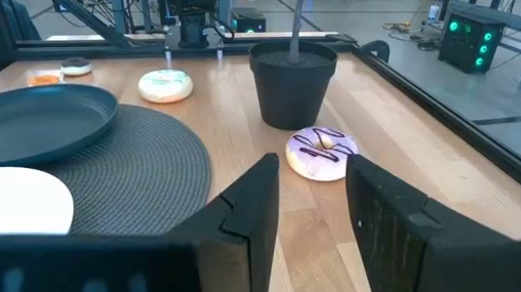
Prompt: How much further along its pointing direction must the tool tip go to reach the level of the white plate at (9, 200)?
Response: 16.5 centimetres

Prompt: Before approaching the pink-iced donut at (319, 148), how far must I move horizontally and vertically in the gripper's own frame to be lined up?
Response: 3.4 centimetres right, 10.3 centimetres down

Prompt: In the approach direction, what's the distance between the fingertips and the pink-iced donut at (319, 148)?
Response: 24.7 centimetres

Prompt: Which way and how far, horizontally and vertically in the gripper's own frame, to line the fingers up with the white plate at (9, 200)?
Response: 26.2 centimetres left, 12.0 centimetres down

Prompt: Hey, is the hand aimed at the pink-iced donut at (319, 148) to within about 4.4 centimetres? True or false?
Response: False

